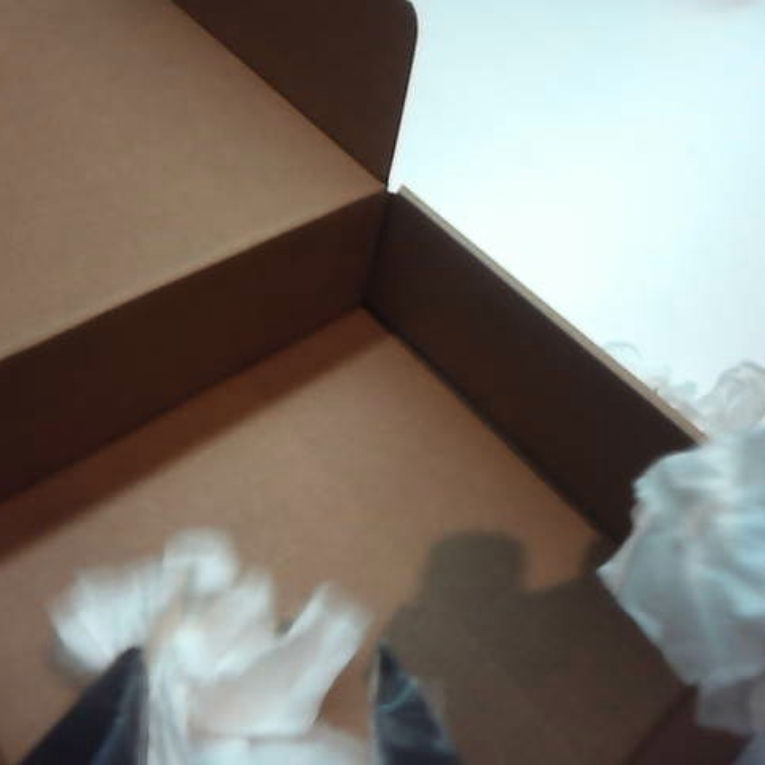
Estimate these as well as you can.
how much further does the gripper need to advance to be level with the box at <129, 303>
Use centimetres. 13.6 centimetres ahead.
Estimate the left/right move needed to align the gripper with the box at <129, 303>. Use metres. It comes to 0.052 metres left.
